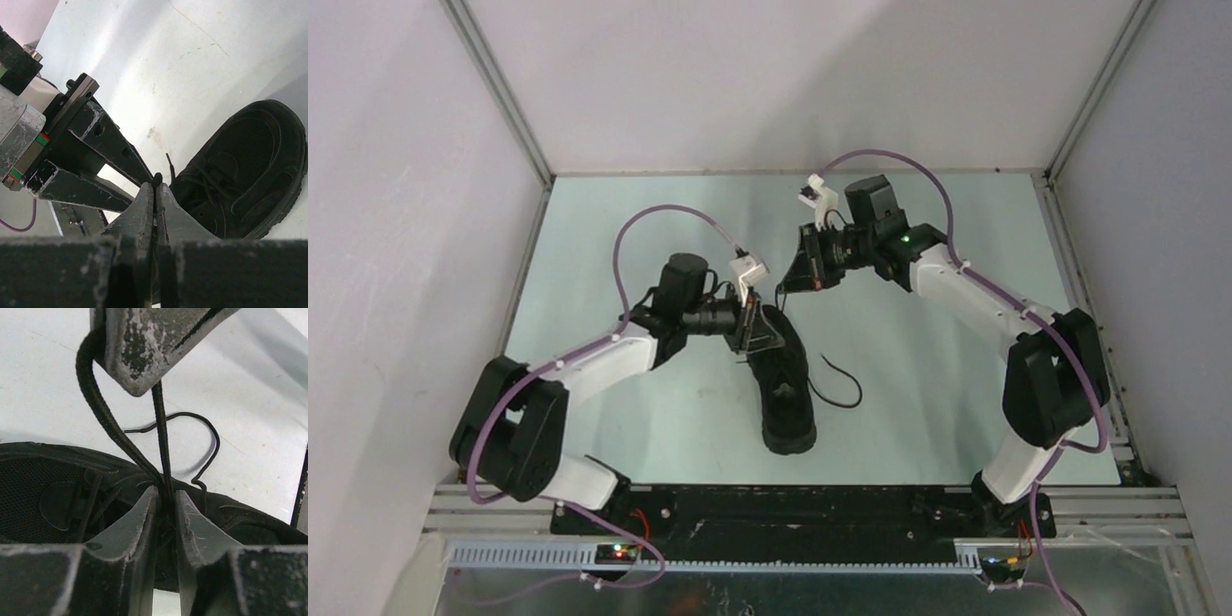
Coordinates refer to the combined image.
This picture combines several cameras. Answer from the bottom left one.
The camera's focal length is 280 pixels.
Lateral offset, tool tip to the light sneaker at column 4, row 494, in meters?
My estimate is 0.095 m left.
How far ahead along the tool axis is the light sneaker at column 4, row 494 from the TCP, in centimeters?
0.8 cm forward.
